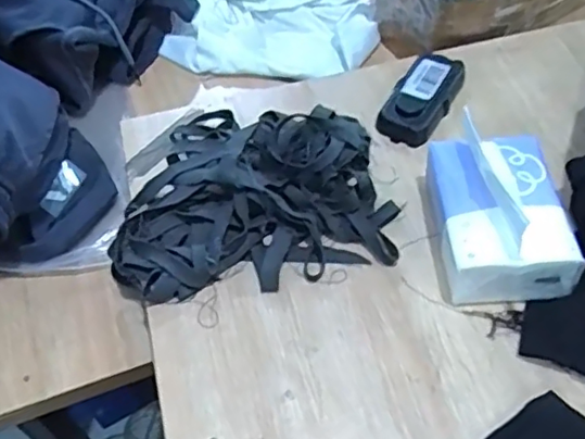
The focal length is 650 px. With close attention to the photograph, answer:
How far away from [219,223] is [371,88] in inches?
8.75

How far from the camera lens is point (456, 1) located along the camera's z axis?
2.102 ft

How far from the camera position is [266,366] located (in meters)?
0.47

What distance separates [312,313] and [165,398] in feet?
0.41

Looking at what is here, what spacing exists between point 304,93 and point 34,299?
31.6 cm

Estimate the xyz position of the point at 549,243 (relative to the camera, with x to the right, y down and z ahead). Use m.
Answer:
(0.178, 0.017, 0.460)

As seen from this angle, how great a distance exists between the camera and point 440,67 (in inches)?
23.89

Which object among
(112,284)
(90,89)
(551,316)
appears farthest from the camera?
(90,89)

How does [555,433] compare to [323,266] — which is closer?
[555,433]

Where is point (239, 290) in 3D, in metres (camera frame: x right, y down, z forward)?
(-0.042, 0.056, 0.507)

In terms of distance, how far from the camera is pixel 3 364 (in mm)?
518

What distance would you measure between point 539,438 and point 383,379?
0.10 meters

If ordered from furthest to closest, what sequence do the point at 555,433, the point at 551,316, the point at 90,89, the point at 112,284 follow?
the point at 90,89
the point at 112,284
the point at 551,316
the point at 555,433

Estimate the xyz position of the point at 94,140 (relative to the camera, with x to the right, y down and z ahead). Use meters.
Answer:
(-0.212, -0.084, 0.689)

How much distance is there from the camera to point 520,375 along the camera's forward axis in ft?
1.52

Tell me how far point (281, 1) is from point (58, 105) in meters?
0.31

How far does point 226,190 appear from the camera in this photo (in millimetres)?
517

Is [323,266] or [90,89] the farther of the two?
[90,89]

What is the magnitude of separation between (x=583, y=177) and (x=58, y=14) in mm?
483

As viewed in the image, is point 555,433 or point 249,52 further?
point 249,52

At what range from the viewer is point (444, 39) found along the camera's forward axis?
0.67 metres

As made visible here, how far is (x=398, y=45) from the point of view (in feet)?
2.38

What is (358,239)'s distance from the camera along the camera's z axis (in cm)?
52.6
